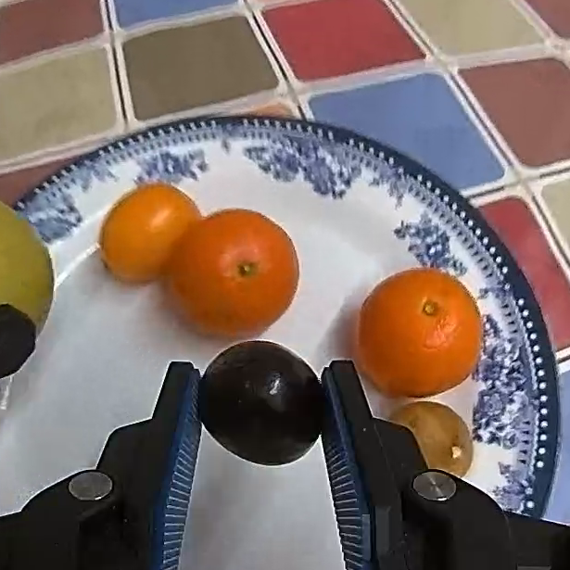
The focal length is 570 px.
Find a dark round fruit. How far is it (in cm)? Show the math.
Location: (259, 391)
Edge pixels: (211, 362), (312, 442)
Span in the image = sqrt((312 - 211)**2 + (442 - 362)**2) = 129 px
Physical span ~ 2.7 cm
Distance from the camera = focal length * physical span / span in the image = 570 * 2.7 / 129 = 11.9 cm
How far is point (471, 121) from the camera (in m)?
0.241
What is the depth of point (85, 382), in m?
0.184
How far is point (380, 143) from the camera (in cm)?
21.7
